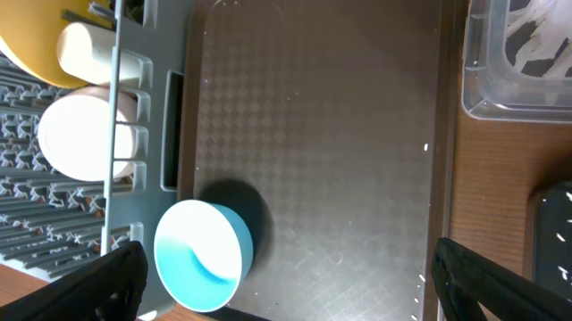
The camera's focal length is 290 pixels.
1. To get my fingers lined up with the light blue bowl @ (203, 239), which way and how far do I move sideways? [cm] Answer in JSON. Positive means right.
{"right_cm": -10.2}
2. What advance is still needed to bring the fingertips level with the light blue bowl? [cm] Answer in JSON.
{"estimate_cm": 21.7}
